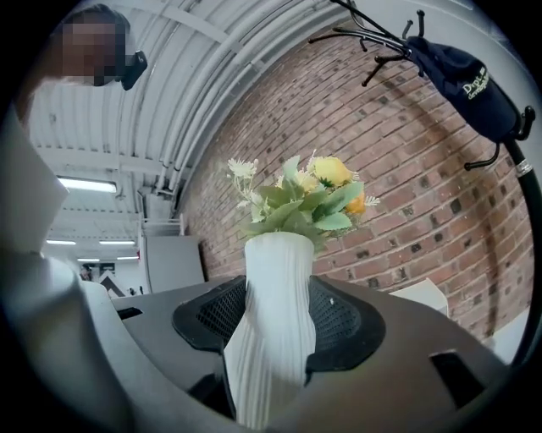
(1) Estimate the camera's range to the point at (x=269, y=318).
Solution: 0.078m
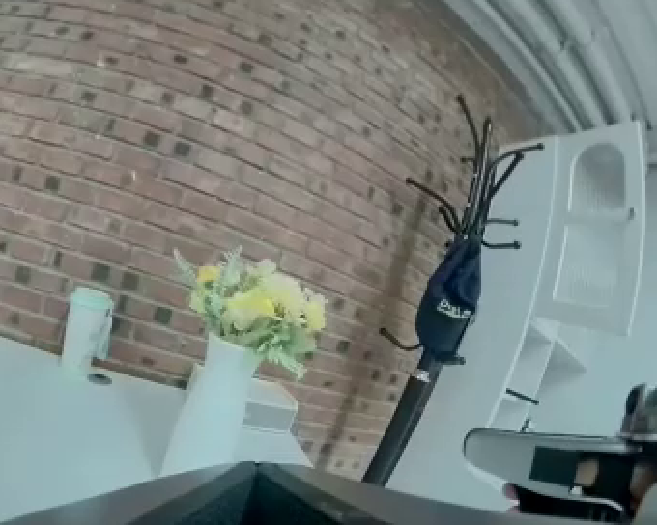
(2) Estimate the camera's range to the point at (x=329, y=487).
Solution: 0.078m
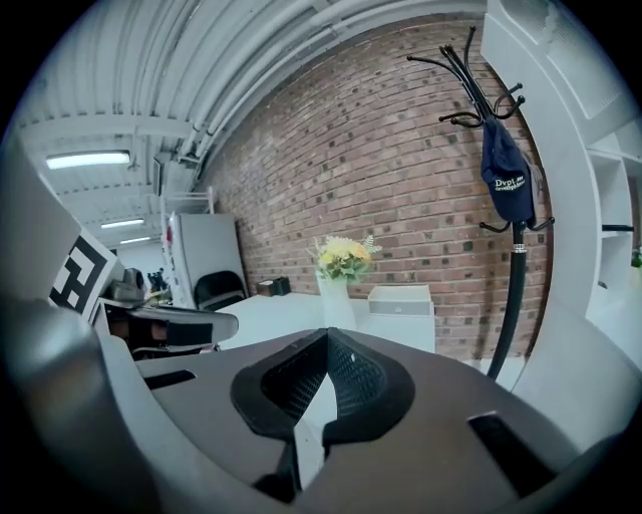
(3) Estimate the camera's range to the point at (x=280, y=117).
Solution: 0.885m
